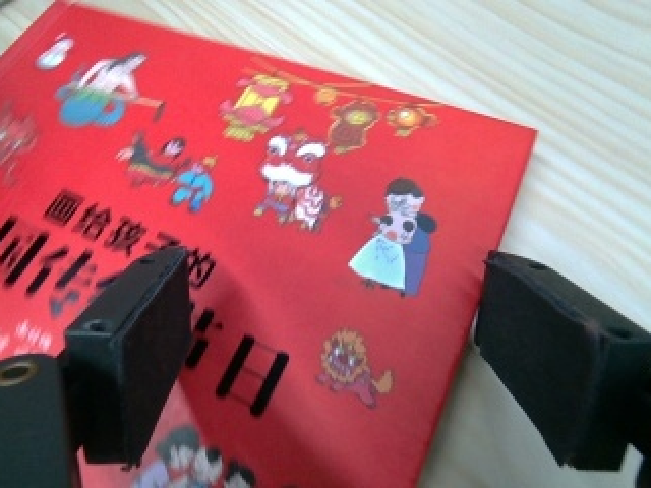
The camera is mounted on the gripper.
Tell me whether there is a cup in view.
No, there is no cup in view.

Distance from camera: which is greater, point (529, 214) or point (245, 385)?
point (529, 214)

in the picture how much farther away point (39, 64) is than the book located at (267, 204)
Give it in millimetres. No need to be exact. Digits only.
36

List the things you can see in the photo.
There is a red illustrated book with Chinese writing, a light wood-grain surface, and black gripper fingers.

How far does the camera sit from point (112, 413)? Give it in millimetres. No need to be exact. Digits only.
60

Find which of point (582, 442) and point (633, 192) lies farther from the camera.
point (633, 192)

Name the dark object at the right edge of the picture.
It is a black gripper finger.

